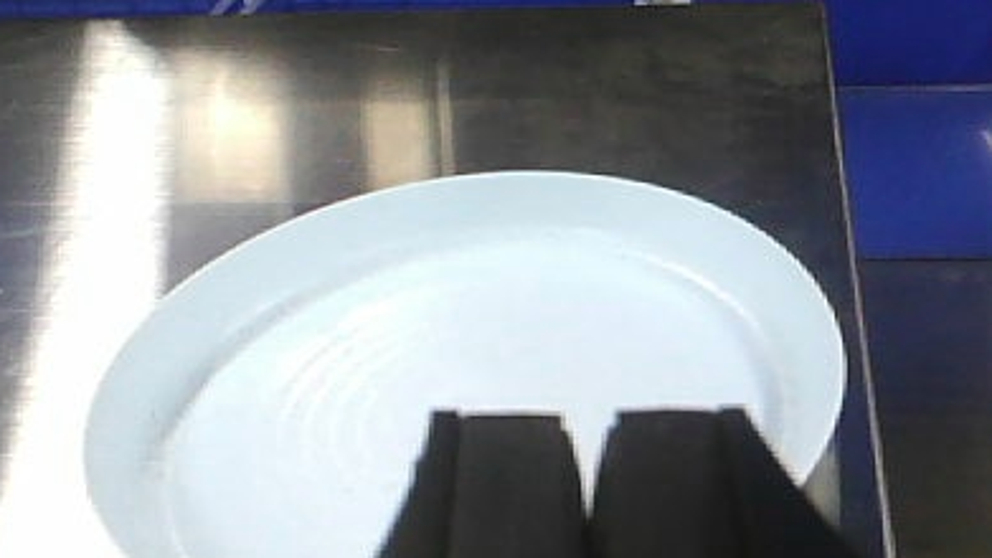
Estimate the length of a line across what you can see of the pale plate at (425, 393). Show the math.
Physical span ≈ 18.0 cm
Edge pixels: (103, 515), (789, 257)
Span in pixels = √((789 − 103)² + (515 − 257)²) = 733 px
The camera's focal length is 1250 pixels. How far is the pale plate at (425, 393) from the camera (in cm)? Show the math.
Depth = focal length × physical span ÷ span in pixels = 1250 × 18.0 ÷ 733 = 30.7 cm
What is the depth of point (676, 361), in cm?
33.4
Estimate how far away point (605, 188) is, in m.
0.383
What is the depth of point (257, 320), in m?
0.360
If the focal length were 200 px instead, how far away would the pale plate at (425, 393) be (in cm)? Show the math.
Depth = focal length × physical span ÷ span in pixels = 200 × 18.0 ÷ 733 = 4.9 cm
